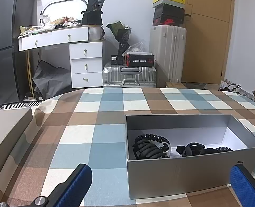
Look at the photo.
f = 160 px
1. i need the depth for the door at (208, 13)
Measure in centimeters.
184.5
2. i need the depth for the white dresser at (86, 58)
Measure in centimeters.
157.7
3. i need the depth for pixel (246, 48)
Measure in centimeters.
170.5
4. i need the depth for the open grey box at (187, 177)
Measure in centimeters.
16.2
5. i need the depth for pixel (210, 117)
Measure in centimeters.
24.8
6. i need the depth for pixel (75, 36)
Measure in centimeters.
145.1
